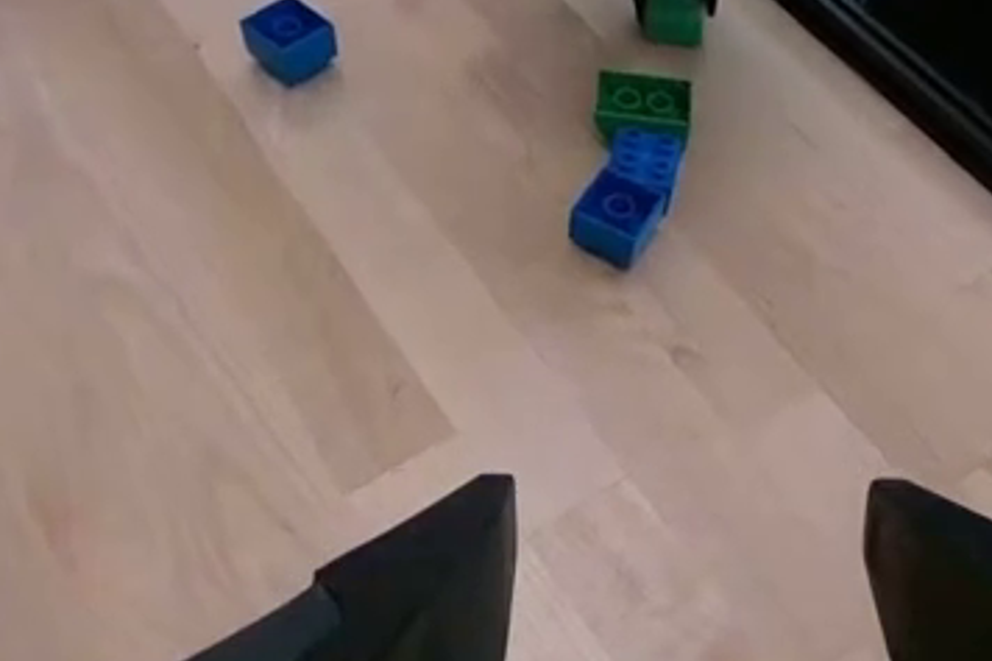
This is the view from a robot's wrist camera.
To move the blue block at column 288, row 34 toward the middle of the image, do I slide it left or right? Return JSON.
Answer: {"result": "right"}
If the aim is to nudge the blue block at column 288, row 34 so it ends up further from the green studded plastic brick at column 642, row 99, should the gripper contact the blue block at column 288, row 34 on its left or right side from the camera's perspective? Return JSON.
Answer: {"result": "right"}
